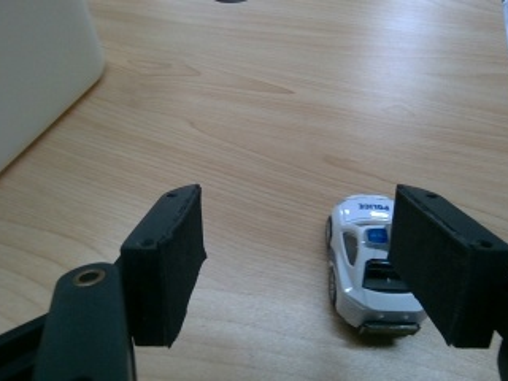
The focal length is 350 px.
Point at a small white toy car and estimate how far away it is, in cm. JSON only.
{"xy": [373, 302], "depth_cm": 13.0}
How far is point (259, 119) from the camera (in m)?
0.227
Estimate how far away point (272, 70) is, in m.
0.259
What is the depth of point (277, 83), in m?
0.250
